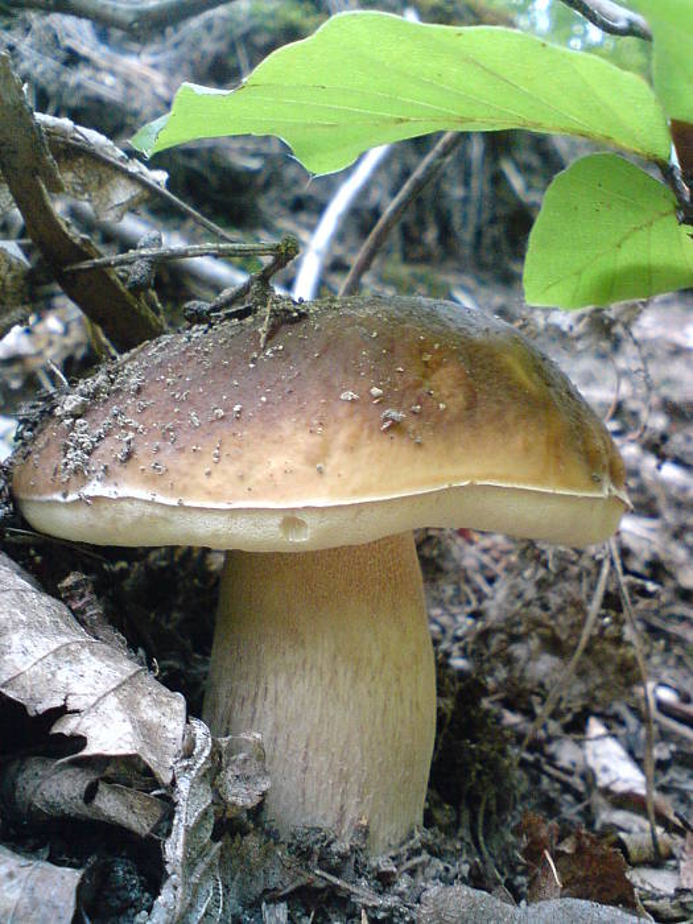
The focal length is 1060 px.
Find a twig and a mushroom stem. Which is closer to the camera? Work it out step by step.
Twig: pixel (646, 697), depth: about 26.8 cm
Mushroom stem: pixel (331, 684), depth: about 22.0 cm
Compare the depths: 22.0 < 26.8
Closer: mushroom stem
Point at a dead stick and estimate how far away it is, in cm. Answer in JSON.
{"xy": [399, 207], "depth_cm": 29.5}
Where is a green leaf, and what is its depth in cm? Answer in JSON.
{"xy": [417, 91], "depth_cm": 18.0}
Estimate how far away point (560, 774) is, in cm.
28.6
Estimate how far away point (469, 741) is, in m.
0.267
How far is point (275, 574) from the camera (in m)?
0.224
